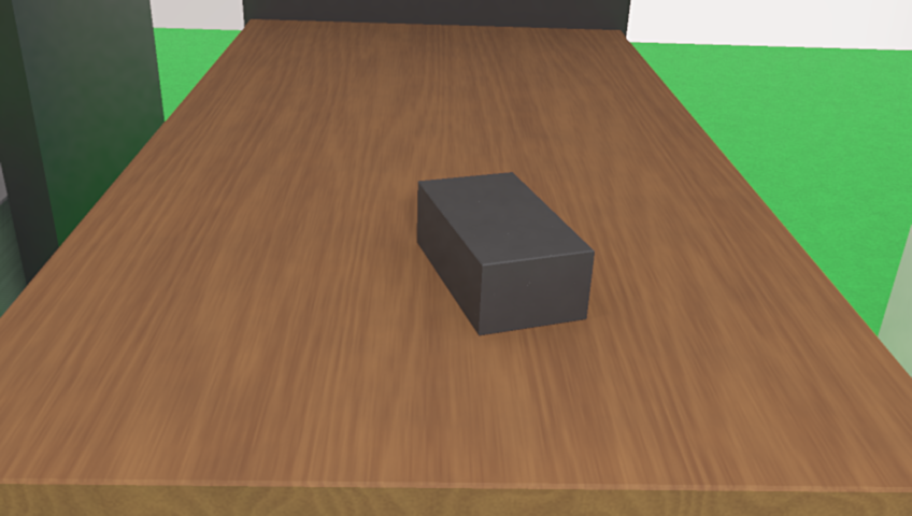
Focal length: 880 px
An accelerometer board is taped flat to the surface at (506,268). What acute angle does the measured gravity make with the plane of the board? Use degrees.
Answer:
1
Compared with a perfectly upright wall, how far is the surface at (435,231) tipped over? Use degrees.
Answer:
0
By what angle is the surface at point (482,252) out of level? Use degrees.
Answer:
1
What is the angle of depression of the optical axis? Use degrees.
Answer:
27
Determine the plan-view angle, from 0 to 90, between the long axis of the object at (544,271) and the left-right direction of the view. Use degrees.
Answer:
71
